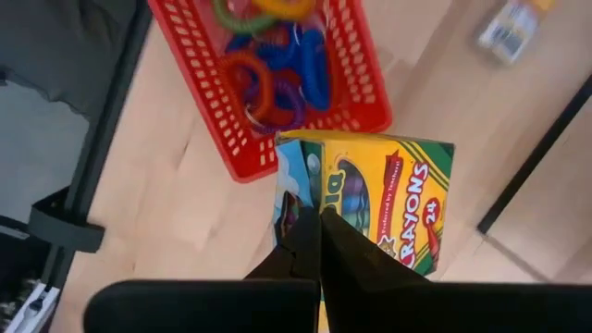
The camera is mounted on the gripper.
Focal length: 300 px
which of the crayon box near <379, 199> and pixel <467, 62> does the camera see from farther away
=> pixel <467, 62>
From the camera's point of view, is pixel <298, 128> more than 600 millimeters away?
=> no
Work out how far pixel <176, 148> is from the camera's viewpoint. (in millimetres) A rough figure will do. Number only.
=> 252
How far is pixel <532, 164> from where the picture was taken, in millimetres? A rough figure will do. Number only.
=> 270
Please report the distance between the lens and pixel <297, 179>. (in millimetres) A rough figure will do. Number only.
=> 122
